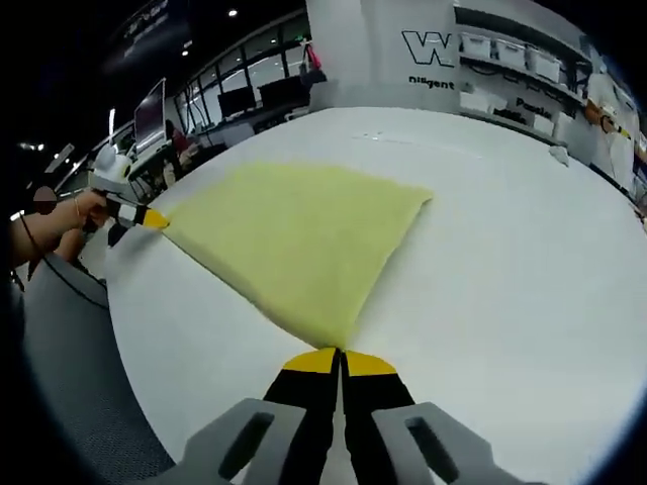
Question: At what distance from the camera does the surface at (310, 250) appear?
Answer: about 18.0 cm

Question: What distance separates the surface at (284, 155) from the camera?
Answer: about 40.9 cm

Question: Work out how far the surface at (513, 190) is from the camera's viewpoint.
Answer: about 22.6 cm

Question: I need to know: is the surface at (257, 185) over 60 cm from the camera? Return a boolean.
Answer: false

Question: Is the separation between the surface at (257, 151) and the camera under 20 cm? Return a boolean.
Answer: false

